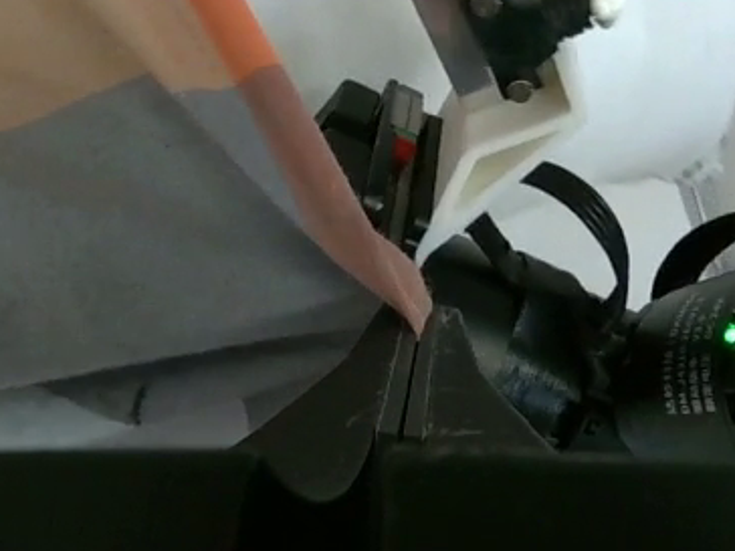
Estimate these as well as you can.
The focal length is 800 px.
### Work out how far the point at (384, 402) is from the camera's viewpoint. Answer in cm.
9.6 cm.

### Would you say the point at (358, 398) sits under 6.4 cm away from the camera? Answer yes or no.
No.

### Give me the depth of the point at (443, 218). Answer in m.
0.168 m.

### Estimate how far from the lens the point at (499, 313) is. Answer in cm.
19.4 cm.

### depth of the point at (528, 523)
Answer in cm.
3.2 cm.

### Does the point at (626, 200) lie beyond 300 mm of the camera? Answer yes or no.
Yes.

